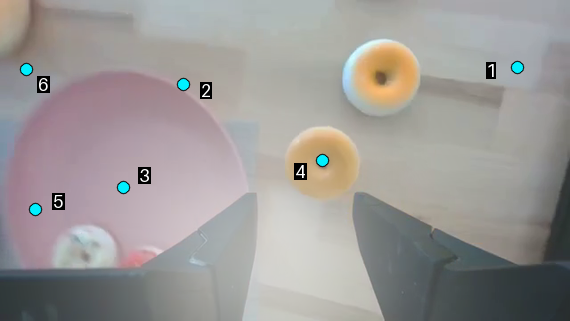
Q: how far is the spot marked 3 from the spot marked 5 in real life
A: 7 centimeters
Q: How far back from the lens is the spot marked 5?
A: 23 centimeters
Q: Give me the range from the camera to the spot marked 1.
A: 19 centimeters
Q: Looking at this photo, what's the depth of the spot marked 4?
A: 20 centimeters
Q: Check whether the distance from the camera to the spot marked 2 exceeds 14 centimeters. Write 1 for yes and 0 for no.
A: 1
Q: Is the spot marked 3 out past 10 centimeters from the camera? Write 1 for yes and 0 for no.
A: 1
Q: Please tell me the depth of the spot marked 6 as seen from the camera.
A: 25 centimeters
